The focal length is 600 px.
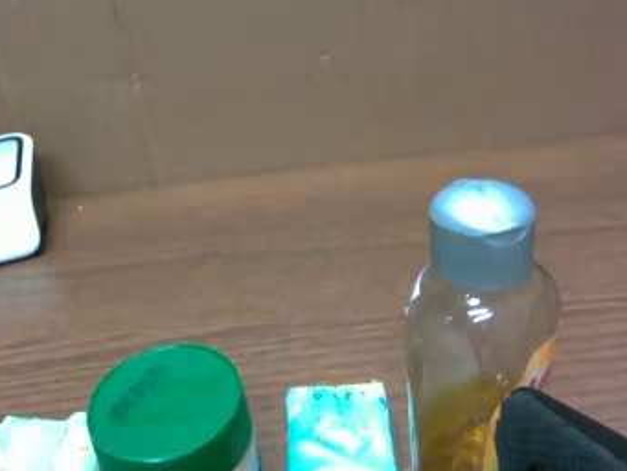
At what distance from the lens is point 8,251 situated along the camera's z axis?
0.506m

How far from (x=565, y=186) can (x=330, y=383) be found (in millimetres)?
297

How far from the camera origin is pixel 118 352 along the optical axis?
39.6 centimetres

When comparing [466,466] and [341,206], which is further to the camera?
[341,206]

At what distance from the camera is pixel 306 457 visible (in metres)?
0.283

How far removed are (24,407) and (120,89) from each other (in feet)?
1.122

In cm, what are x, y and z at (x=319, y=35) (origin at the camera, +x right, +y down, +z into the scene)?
(0.4, -18.9, 56.3)

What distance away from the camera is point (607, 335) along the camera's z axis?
375 mm

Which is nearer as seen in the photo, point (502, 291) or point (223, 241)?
point (502, 291)

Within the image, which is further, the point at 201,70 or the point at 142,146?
the point at 142,146

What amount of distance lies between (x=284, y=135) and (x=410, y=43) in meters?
0.149

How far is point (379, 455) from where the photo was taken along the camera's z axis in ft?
0.920

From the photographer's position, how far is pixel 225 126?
605 millimetres

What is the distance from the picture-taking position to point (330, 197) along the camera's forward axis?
562mm

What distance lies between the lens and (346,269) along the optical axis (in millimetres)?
458

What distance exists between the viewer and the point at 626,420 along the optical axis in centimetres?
32.3

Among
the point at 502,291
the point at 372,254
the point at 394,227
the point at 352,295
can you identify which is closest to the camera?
the point at 502,291

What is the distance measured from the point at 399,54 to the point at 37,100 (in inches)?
14.57

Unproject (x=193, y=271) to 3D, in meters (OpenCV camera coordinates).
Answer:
(-0.097, 0.029, 0.476)

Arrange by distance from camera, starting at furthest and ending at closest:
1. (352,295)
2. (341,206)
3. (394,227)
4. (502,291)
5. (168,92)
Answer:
(168,92) > (341,206) > (394,227) > (352,295) > (502,291)

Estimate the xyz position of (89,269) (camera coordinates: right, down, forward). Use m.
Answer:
(-0.193, 0.030, 0.494)

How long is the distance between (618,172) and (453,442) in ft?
1.347

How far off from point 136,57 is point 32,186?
0.543 ft
